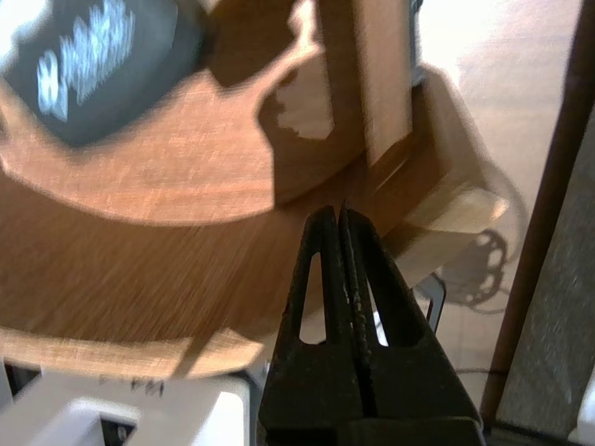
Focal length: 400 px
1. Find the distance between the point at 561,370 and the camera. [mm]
Roughly 544 mm.
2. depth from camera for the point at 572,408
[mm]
It's about 509 mm away.
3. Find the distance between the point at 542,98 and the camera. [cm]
The camera is 63.0 cm from the point at 542,98.
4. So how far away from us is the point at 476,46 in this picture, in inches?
It's about 23.9 in away.
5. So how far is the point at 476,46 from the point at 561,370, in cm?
The distance is about 48.0 cm.
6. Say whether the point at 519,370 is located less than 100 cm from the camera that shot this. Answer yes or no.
Yes
